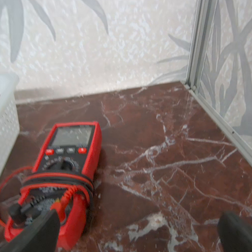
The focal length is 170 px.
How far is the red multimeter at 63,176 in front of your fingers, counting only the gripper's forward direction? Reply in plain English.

Close to 3.5 inches.

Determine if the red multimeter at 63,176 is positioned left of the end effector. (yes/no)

Yes

